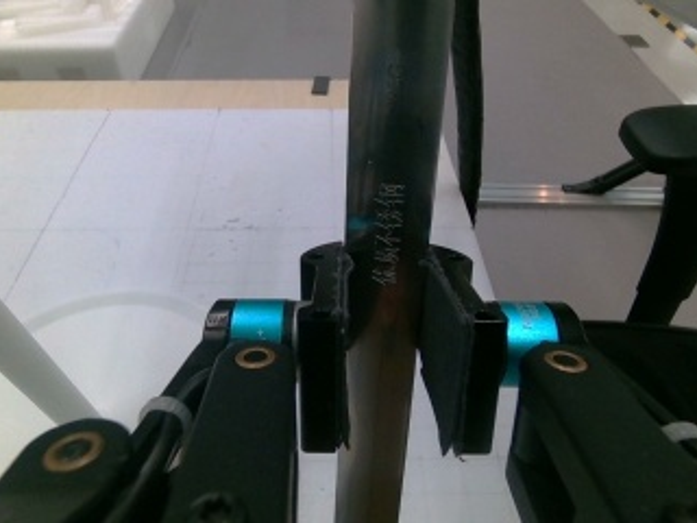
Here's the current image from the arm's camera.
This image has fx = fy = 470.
1. What depth does the camera see point column 589, row 79 at?
1855mm.
2. Distance from point column 397, row 293 to point column 9, row 384?
308mm.
3. How much distance separates the camera from point column 301, row 247?
395mm.
4. Between point column 519, row 478 and point column 397, row 293, how much farther out is the latter?
21mm.
5. Is point column 282, row 332 at a shallower depth than point column 343, row 210? Answer yes or no.
Yes.
6. Report the depth value at point column 9, row 384.
292mm.
